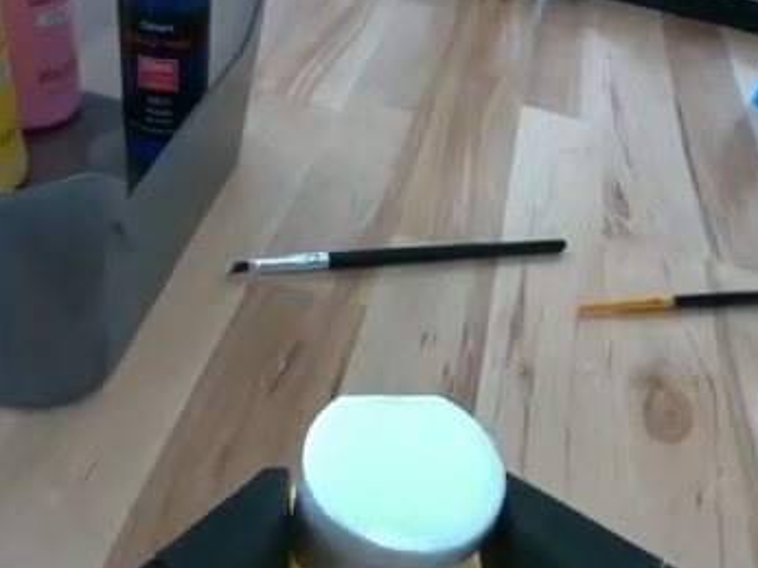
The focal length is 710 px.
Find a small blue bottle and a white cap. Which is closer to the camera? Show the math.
Small blue bottle: at (154, 36), depth ~ 25.6 cm
White cap: at (404, 479), depth ~ 9.5 cm
Depths: 9.5 < 25.6
Closer to the camera: white cap
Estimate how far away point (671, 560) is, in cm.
20.7
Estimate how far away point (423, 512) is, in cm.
9.2
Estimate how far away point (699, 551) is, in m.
0.210
